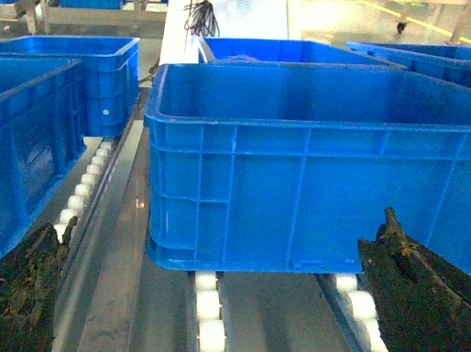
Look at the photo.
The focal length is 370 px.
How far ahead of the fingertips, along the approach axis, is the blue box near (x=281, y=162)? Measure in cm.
19.9 cm more.
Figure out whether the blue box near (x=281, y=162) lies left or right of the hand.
Right, judging by the image.
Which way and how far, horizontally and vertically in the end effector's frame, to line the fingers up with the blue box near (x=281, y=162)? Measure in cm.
Move 7.4 cm right and 9.8 cm down.
